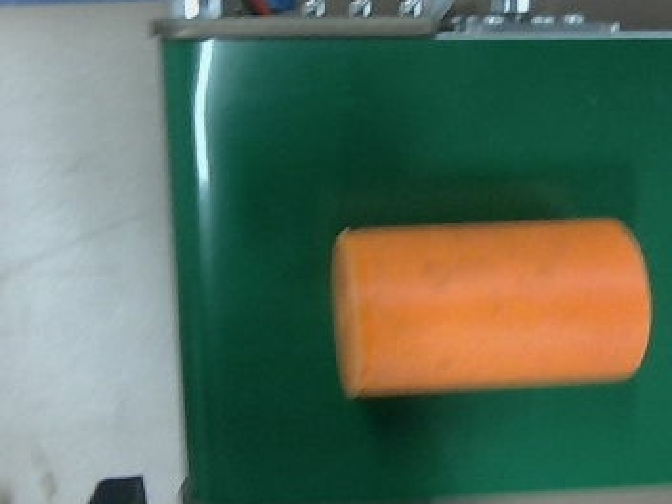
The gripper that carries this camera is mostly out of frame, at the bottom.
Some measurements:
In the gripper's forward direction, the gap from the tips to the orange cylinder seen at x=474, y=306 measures 7cm.
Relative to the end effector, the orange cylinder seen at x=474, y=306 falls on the right.
